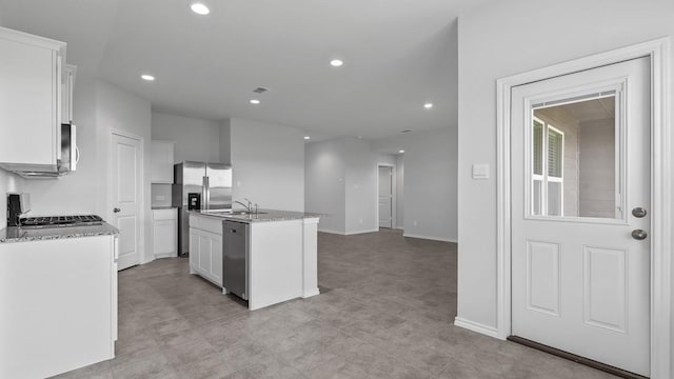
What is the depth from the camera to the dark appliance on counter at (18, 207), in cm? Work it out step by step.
Edge pixels: (16, 192), (16, 226)
Actual size across the line of sight ≈ 27.0 cm
Size in the image = 226 − 192 = 34 px
Focal length ≈ 320 px
Distance = focal length × actual size ÷ size in the image = 320 × 27.0 ÷ 34 = 254.1 cm
